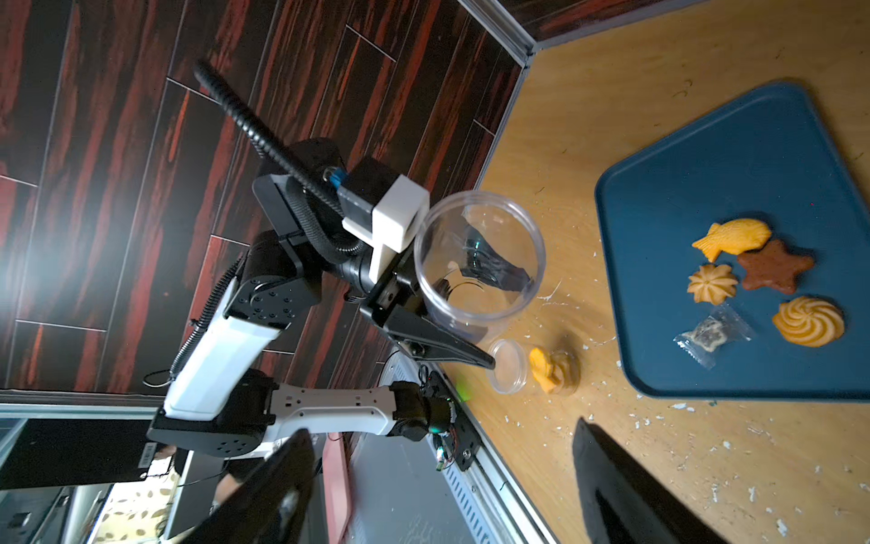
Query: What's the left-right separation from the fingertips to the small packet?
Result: Probably 28.8 cm to the right.
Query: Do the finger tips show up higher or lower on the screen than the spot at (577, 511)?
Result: In the frame, the finger tips appear higher than the spot at (577, 511).
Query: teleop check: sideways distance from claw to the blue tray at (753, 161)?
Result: Roughly 34.2 cm to the right.
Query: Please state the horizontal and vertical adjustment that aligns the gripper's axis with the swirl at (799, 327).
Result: Move 32.2 cm to the right and 7.8 cm down.
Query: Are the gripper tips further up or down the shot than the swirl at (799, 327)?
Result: In the shot, the gripper tips appear further down.
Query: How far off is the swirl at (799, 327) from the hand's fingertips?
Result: 36.9 cm.
